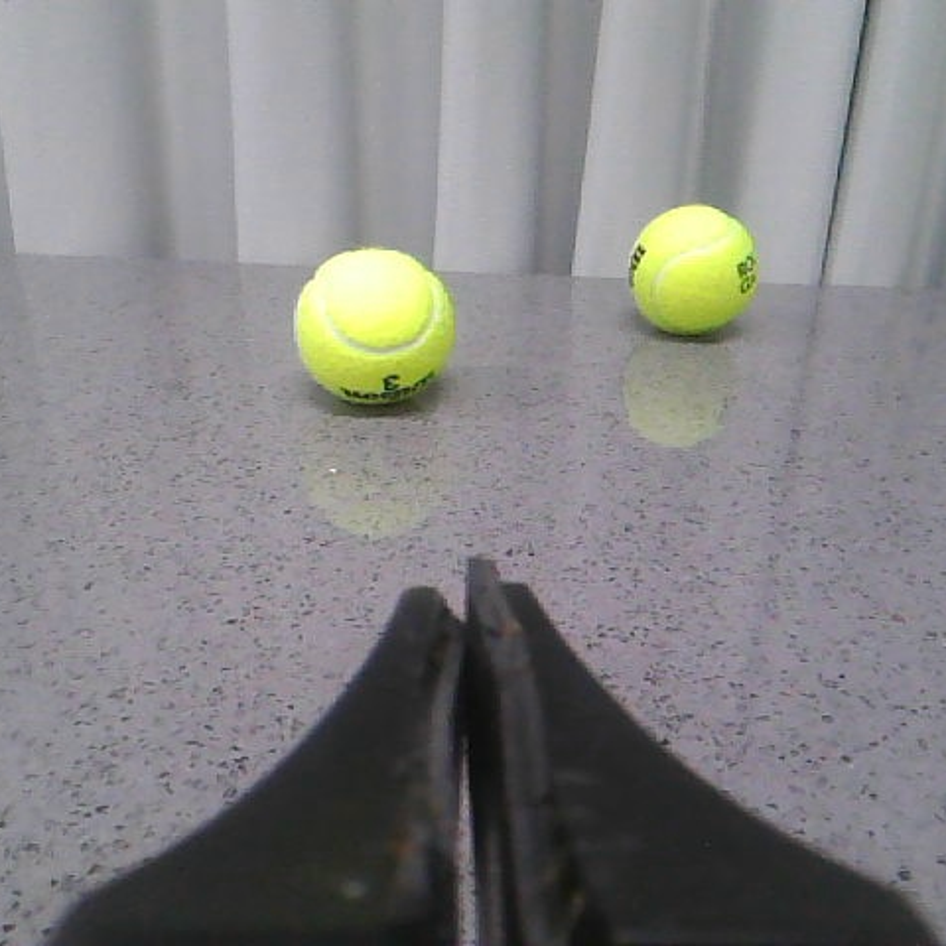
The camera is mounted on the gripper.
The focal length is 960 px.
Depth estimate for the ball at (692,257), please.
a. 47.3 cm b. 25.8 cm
a
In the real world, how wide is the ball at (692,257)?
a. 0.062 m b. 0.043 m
a
